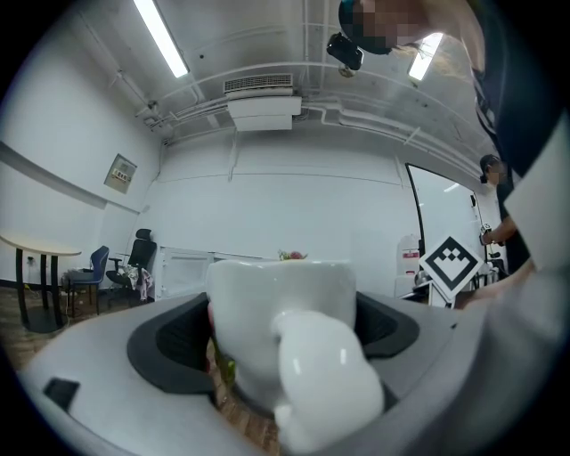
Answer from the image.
### How far off is the point at column 215, row 189 from whoever took this picture? No need to be exact.
about 6 ft

### i need the depth for the point at column 376, row 256
No need to be exact.
about 5 ft

### How far into the scene is the point at column 255, row 114, counting from the camera? No need to be exact.
about 5 ft

### Under 10 ft from the camera, the point at column 403, row 173? Write 1 for yes and 0 for no.
1

### how far apart the point at column 215, row 189 and the point at column 255, row 114
No need to be exact.
about 4 ft

### What distance is the point at column 278, row 102 from the camera at? No need to be exact.
about 5 ft

